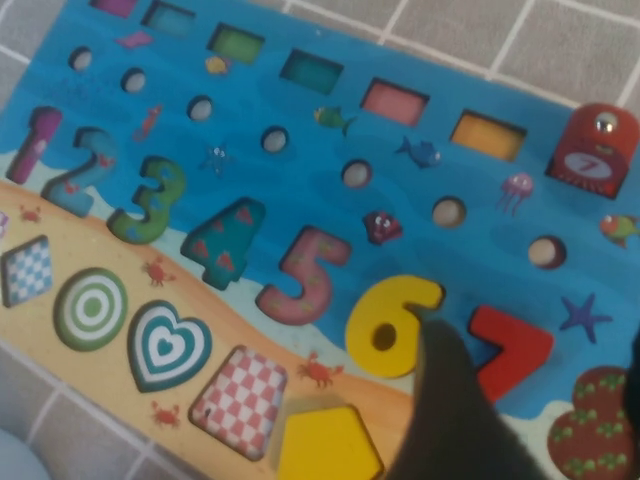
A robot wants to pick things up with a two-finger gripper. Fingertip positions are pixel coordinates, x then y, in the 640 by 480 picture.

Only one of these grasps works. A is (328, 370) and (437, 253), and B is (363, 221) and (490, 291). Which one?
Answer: A

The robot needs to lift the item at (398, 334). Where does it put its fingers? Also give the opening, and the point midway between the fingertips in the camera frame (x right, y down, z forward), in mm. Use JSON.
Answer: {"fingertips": [[333, 293], [450, 352]], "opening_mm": 48, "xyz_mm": [29, 28, 222]}

